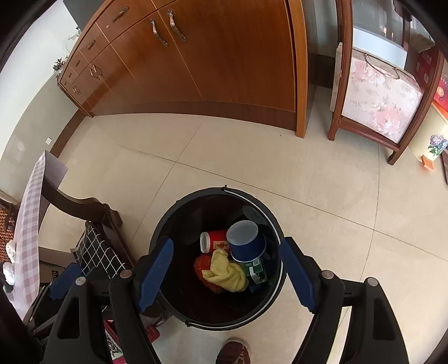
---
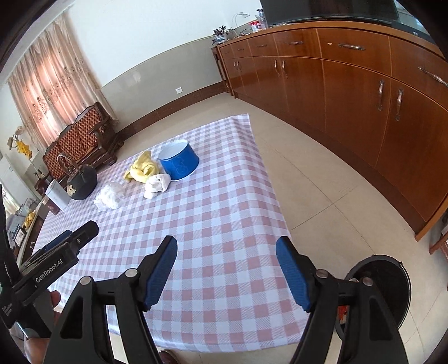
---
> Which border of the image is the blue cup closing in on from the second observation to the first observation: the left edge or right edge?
right edge
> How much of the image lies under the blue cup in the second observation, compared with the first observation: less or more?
more
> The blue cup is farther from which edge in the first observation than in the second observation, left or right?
left
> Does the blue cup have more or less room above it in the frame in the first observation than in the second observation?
more
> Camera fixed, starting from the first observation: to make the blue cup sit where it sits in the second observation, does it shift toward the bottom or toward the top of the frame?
toward the top
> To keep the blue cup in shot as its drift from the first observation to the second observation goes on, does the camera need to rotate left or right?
left
